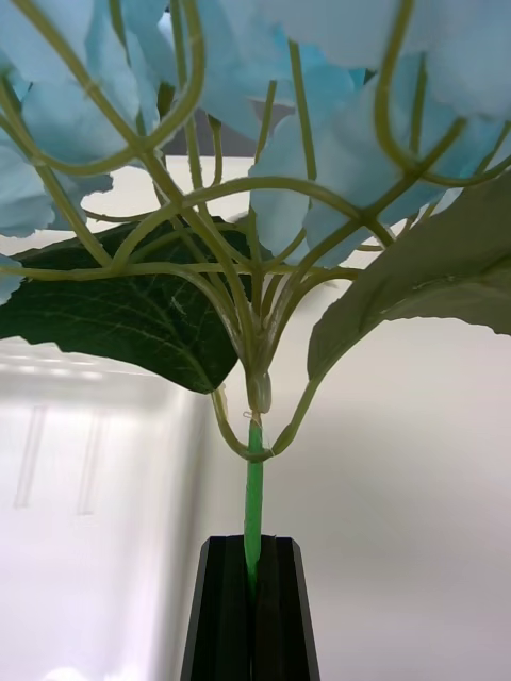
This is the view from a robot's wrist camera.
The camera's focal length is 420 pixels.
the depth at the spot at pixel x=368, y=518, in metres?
0.302 m
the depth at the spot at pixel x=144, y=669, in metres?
0.280 m
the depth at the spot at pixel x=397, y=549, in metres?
0.296 m
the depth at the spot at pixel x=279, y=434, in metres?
0.310 m
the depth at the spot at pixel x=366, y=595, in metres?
0.290 m
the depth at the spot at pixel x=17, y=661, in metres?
0.286 m
